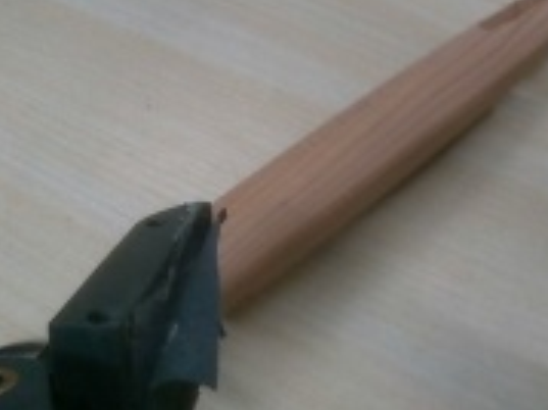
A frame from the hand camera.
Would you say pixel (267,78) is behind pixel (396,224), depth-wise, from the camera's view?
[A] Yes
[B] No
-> A
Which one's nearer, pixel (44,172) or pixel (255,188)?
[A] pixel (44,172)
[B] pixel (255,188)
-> B
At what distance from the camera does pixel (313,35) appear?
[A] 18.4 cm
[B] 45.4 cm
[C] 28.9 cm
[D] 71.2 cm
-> A
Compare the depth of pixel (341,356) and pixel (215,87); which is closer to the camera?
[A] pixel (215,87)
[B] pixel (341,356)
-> B
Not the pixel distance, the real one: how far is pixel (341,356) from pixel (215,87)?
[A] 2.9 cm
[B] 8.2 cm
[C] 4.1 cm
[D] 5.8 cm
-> B
